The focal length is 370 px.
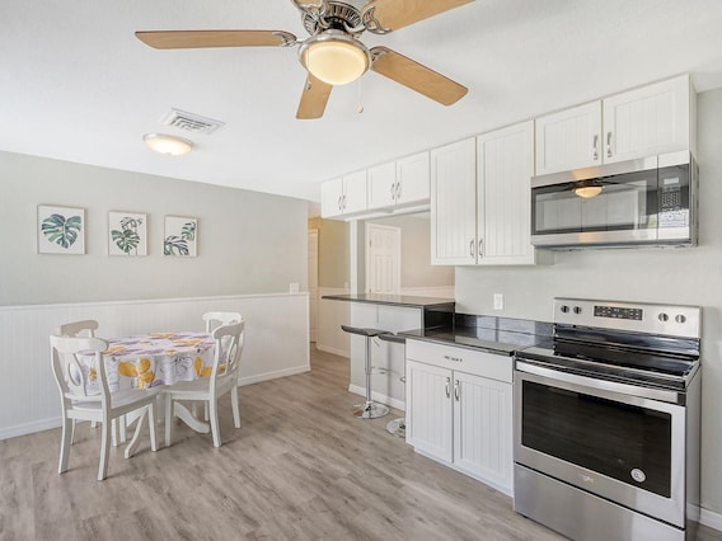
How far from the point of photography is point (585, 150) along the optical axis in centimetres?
218

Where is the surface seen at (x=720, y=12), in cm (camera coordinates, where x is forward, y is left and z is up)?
(141, -140, 101)

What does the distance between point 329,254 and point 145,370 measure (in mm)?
4012

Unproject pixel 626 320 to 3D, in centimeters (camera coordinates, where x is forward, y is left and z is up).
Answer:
(220, -160, -30)

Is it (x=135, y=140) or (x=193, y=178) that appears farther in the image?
(x=193, y=178)

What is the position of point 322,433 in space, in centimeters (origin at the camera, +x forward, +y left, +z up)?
(318, 32, -138)

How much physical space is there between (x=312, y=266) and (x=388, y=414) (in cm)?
382

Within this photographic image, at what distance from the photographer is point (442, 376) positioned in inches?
101

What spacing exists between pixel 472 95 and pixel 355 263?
294cm

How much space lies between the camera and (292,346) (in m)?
4.94

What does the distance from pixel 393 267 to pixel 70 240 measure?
153 inches

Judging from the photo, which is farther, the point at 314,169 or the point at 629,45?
the point at 314,169

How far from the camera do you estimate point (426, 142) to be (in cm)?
291

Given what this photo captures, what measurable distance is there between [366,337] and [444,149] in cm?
183

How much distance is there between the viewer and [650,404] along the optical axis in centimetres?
166

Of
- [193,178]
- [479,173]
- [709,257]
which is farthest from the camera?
[193,178]

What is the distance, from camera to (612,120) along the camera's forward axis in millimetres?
2076

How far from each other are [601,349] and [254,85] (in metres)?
2.53

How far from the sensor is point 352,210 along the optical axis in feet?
12.4

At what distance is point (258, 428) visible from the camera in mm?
3303

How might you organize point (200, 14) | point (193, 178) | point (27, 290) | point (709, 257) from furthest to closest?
1. point (193, 178)
2. point (27, 290)
3. point (709, 257)
4. point (200, 14)

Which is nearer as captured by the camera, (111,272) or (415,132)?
(415,132)

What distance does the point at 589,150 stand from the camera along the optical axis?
216 cm
